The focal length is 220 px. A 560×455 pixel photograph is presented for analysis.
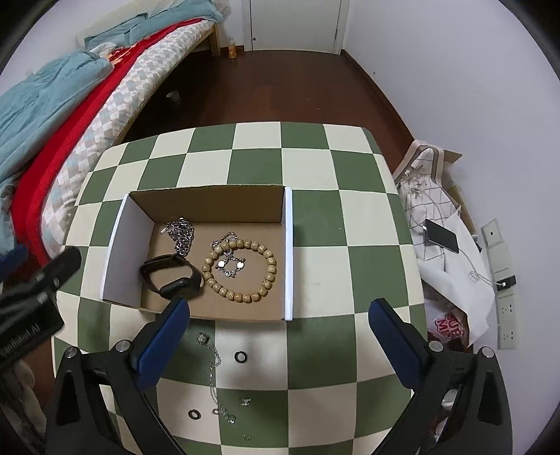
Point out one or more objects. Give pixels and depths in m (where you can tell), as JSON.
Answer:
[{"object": "green-and-cream checked table", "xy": [315, 273], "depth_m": 0.229}, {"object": "black ring", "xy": [240, 357]}, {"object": "power strip", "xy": [504, 315]}, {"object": "black wristband", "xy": [182, 284], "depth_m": 0.190}, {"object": "wooden bead bracelet", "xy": [270, 270]}, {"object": "heavy silver chain", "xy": [182, 235]}]

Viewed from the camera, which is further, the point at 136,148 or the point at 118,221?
the point at 136,148

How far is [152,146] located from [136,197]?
177mm

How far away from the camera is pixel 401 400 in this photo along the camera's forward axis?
167 millimetres

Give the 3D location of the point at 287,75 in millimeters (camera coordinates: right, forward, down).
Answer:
(59, 1191, -1131)

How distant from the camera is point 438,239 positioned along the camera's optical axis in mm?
496

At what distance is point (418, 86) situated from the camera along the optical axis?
2.267ft

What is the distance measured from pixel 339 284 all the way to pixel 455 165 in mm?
774

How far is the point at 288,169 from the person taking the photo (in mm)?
283

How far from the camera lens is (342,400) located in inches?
6.80

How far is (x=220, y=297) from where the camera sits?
8.47 inches

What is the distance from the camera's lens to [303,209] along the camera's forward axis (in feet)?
0.85

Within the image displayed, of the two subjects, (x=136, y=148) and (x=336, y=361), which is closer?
(x=336, y=361)

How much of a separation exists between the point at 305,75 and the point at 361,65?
0.51m

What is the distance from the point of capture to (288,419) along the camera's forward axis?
16.5 centimetres

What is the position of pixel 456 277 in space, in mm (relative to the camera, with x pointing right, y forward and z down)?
(479, 428, 105)

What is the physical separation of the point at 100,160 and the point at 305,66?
5.341 ft

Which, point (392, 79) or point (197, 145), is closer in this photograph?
point (197, 145)
